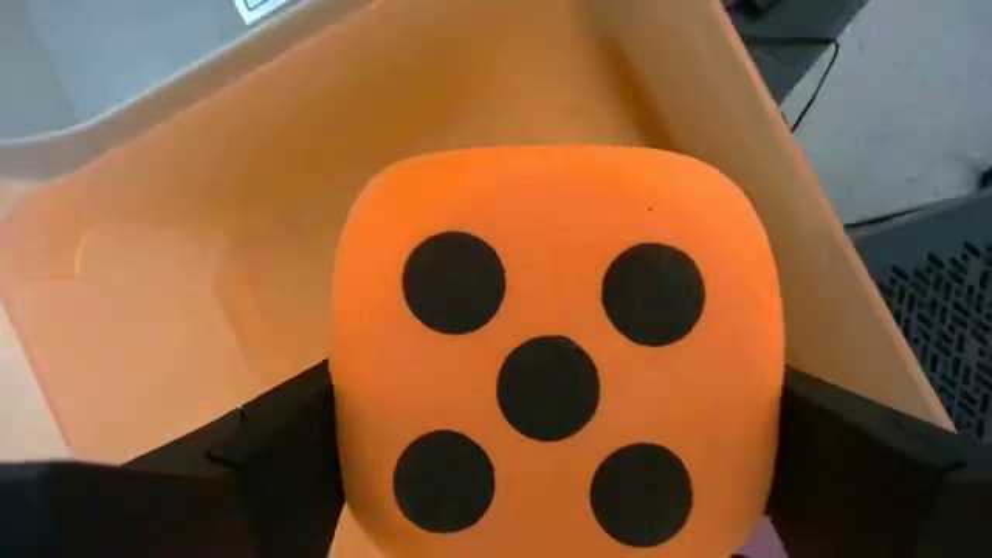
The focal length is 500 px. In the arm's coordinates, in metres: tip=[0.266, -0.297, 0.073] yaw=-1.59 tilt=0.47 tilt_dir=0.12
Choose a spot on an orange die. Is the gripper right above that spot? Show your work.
Orange die: at (552, 349)
Where the gripper would land: (546, 367)
Gap right in the image ≈ 0.000 m
Gap up in the image ≈ 0.004 m
Image right, in the arm's axes = (cos(yaw), sin(yaw)) = (cos(-1.59), sin(-1.59)) = (-0.019, -1.000)
Image up, in the arm's axes = (-sin(yaw), cos(yaw)) = (1.000, -0.019)
Move = gap right · image right + gap up · image up = 0.000 · (-0.019, -1.000) + 0.004 · (1.000, -0.019) = (0.004, 0.000) m
New position = tip + move = (0.266, -0.297) + (0.004, 0.000) = (0.270, -0.297) m
Length of the move = √(0.004² + 0.000²) = 0.004 m
Lined up (within 0.02 m)? 0.004 < 0.02, so yes
